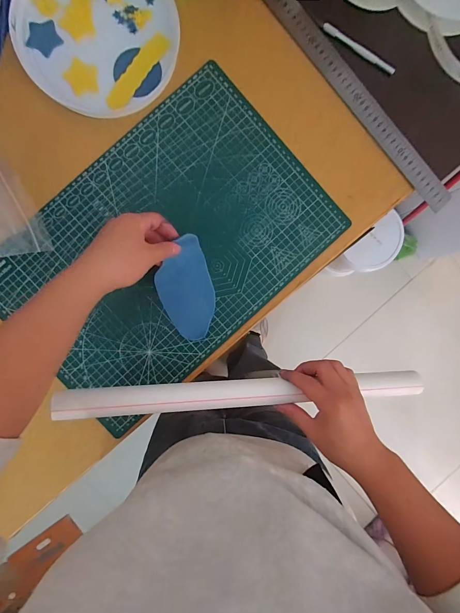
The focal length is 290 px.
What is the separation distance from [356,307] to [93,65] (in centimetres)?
128.7

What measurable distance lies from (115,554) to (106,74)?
52.7 cm

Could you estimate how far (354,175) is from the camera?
41.7cm

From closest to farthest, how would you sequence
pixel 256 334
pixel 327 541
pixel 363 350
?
pixel 327 541 < pixel 256 334 < pixel 363 350

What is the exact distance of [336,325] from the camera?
1.389m

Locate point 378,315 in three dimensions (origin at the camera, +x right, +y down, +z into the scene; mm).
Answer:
(689, 42, 1354)

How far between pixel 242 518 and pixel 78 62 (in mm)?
559

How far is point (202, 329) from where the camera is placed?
1.330 ft

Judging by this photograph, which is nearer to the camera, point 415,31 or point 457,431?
point 415,31

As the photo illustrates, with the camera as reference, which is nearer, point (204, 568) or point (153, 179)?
point (204, 568)

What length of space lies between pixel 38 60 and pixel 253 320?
442mm

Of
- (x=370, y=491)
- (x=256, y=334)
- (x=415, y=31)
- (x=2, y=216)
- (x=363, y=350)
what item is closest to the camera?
(x=370, y=491)

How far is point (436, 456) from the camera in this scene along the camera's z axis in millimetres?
1384

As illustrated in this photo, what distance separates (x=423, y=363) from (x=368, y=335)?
11.48 inches

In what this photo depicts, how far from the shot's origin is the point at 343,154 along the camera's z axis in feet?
1.359

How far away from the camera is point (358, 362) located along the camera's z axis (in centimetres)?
135.7

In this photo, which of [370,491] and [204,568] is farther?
[370,491]

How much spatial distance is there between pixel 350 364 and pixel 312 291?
0.379 metres

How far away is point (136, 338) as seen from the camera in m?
0.404

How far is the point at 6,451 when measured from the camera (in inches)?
8.87

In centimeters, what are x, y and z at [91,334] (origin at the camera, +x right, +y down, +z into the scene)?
(-19.0, 3.8, 40.0)

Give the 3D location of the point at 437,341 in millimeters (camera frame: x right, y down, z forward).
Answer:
(969, 166, 1369)

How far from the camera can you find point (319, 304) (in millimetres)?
1416
